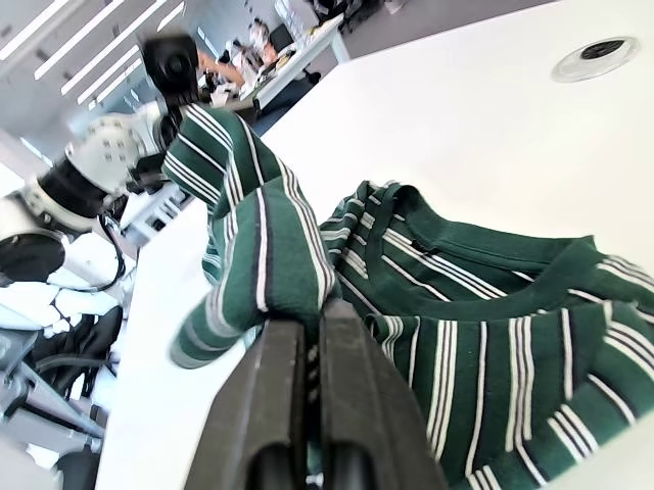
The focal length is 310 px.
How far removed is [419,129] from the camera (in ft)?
1.19

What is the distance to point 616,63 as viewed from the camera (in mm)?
253

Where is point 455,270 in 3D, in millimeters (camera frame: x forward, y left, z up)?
(205, -87, -1)

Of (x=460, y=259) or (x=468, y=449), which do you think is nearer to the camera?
(x=468, y=449)

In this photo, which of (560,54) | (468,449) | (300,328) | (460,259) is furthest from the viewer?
(560,54)

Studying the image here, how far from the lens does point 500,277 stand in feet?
0.61

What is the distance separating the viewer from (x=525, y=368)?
144mm

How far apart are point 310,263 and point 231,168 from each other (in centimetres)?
6.9

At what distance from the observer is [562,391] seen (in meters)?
0.13

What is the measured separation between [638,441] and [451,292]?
0.339 ft

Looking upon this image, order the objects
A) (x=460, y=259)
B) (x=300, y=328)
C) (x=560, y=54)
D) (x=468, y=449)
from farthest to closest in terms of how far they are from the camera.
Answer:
(x=560, y=54) > (x=460, y=259) > (x=468, y=449) > (x=300, y=328)

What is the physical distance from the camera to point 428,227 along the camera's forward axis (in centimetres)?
23.7

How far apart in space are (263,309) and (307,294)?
0.01 meters

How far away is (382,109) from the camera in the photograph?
1.495 feet

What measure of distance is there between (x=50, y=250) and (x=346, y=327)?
409mm

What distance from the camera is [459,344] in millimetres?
162

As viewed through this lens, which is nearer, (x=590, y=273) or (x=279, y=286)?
(x=279, y=286)

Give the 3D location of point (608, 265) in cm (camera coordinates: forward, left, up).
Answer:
(15.4, -14.2, 0.1)

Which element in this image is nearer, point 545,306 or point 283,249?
point 283,249

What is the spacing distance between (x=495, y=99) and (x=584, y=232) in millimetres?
197

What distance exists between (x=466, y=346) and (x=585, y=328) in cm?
5.0

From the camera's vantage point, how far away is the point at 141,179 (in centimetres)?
32.9

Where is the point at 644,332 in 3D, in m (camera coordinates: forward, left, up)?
(0.125, -0.131, -0.026)
